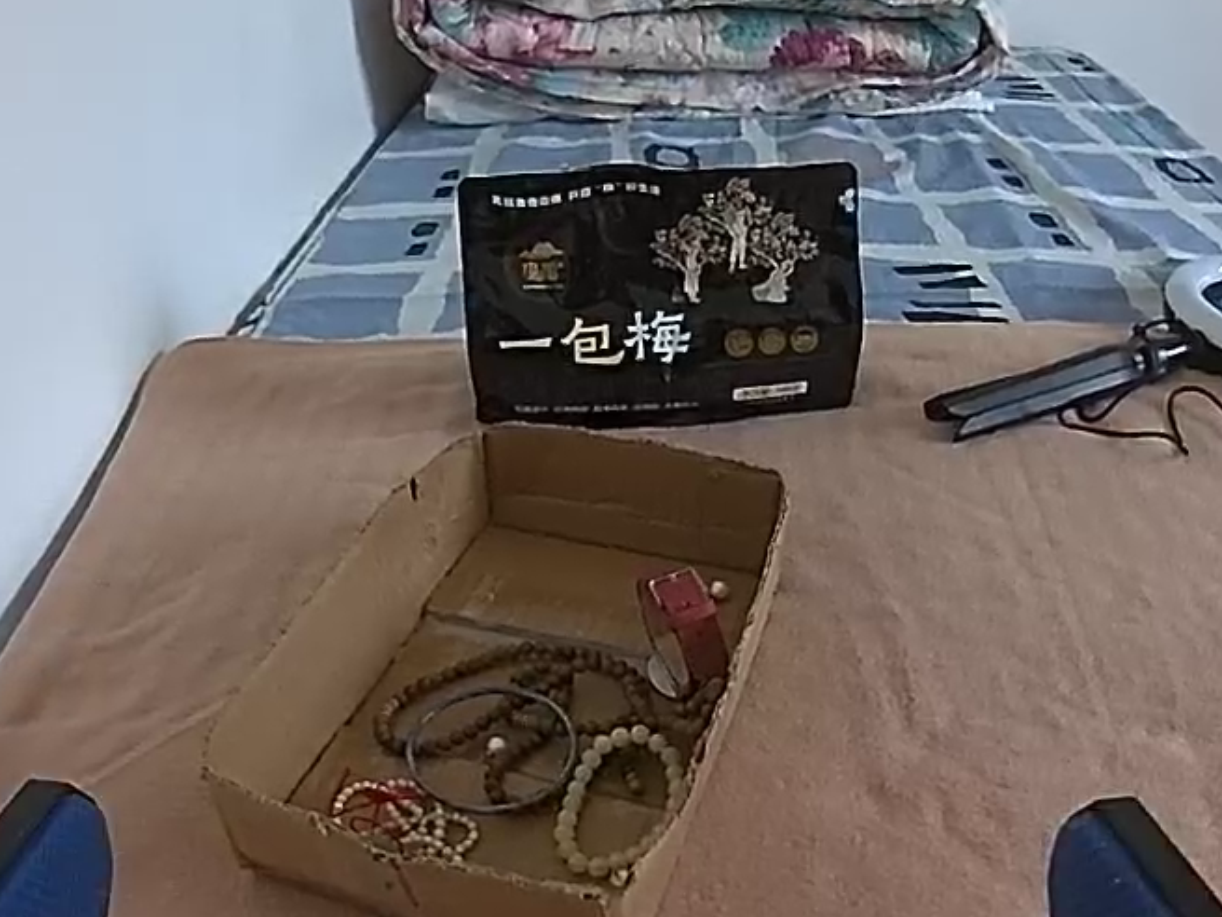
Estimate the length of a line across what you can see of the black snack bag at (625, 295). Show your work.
True size ≈ 23.7 cm
Endpoints: (462, 303), (864, 284)
Size in pixels = √((864 − 462)² + (303 − 284)²) = 402 px
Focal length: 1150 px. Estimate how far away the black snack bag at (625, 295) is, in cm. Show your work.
Distance = focal length × true size / size in pixels = 1150 × 23.7 / 402 = 67.8 cm
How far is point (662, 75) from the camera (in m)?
1.272
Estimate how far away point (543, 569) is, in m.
0.572
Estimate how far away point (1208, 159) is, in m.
1.160
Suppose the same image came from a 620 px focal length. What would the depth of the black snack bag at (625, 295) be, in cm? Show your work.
Distance = focal length × true size / size in pixels = 620 × 23.7 / 402 = 36.6 cm
